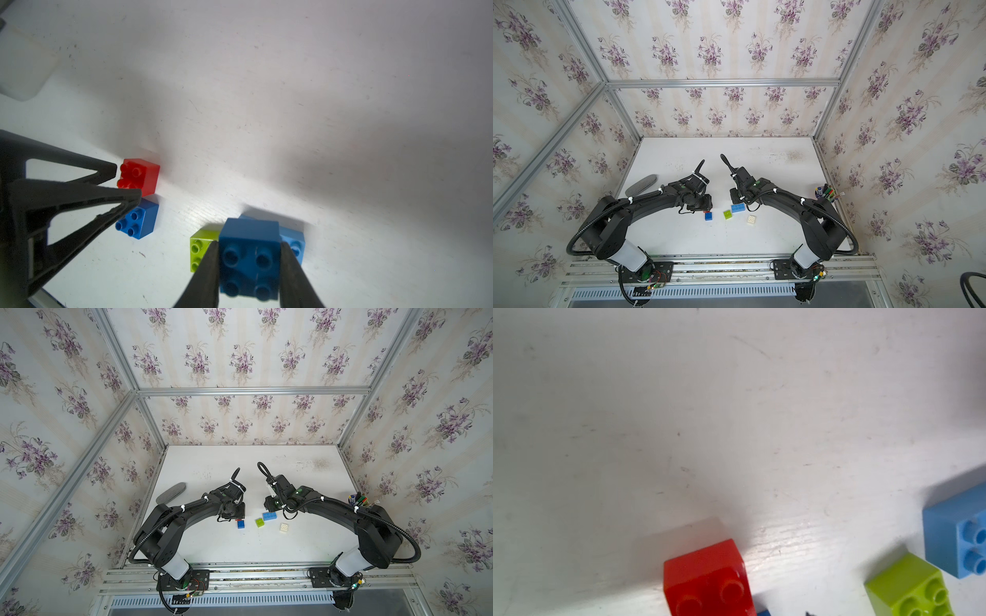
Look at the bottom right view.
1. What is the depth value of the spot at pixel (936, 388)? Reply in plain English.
The depth is 5.0in.
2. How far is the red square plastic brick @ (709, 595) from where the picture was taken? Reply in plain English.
I'd estimate 3.8in.
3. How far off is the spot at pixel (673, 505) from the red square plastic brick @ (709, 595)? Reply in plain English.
It's about 1.4in.
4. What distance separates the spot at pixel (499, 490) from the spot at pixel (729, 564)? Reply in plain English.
The distance is about 3.3in.
